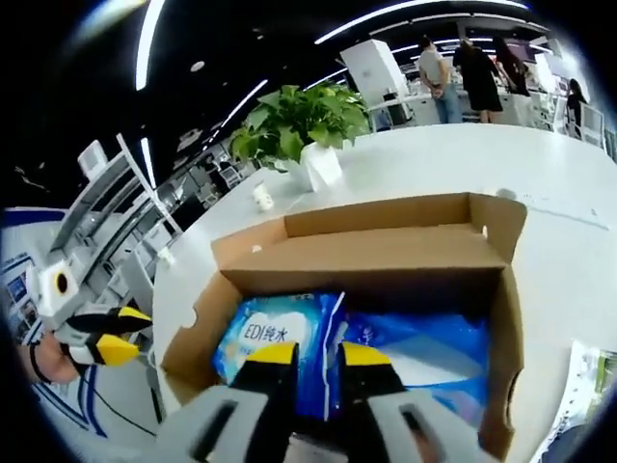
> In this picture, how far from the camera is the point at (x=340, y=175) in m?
about 0.558 m
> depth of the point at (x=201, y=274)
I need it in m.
about 0.497 m
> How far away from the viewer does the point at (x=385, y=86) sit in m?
about 3.643 m
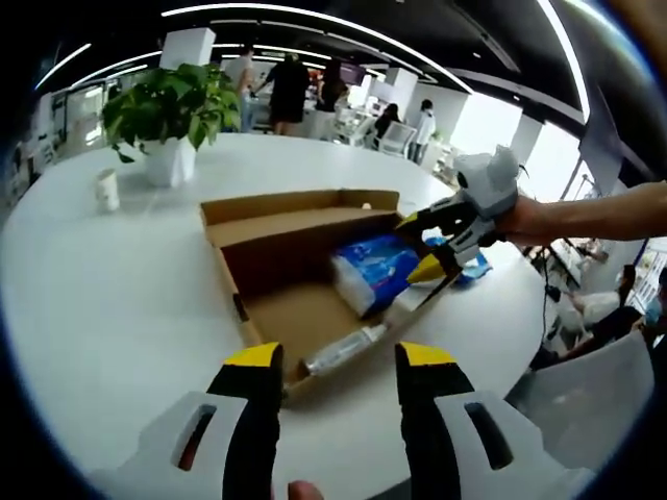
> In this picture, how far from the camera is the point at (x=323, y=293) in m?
about 0.302 m
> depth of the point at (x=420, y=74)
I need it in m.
about 4.513 m
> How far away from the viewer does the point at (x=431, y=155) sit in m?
about 3.964 m
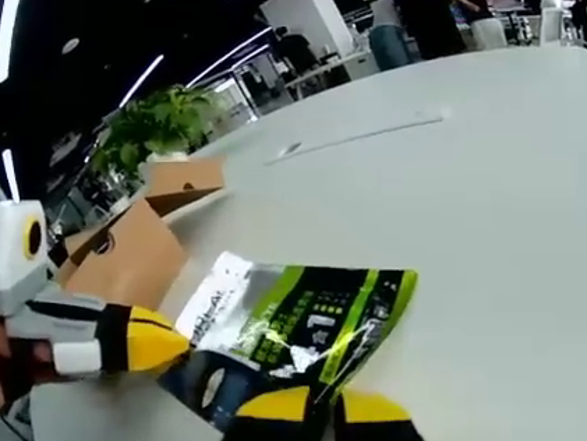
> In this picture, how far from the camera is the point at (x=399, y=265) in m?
about 0.162 m
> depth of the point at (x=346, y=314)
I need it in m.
about 0.137 m
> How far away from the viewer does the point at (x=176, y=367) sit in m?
about 0.174 m
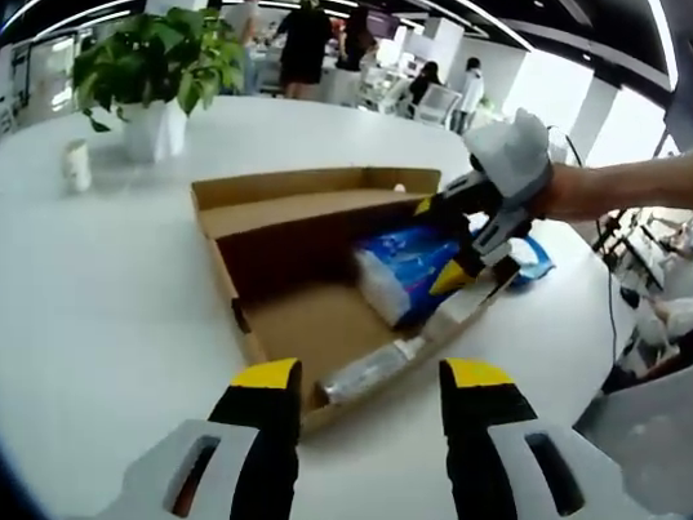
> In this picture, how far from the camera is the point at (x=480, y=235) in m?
about 0.246 m
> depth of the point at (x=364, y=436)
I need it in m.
about 0.196 m
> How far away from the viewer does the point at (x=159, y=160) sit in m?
about 0.412 m
